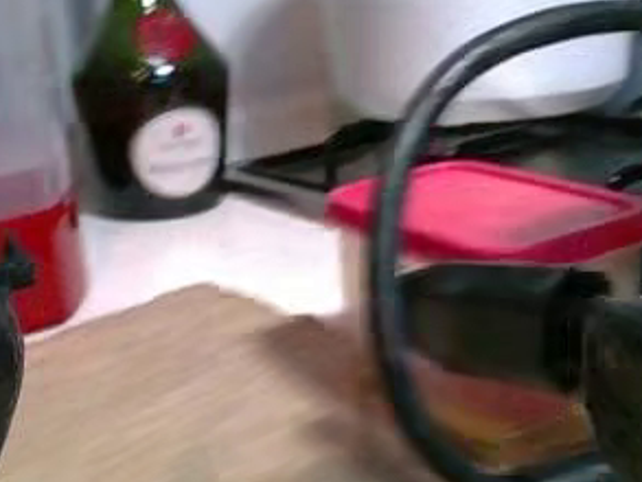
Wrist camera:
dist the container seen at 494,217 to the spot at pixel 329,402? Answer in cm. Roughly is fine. It's about 9 cm.
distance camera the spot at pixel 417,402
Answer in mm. The spot at pixel 417,402 sits about 148 mm away.
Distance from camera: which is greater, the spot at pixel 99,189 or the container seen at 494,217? The spot at pixel 99,189 is further away.
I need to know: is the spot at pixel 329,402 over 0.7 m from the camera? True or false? False
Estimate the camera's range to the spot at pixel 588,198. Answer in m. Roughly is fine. I'd estimate 0.28 m.
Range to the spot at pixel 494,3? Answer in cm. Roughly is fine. 50 cm.
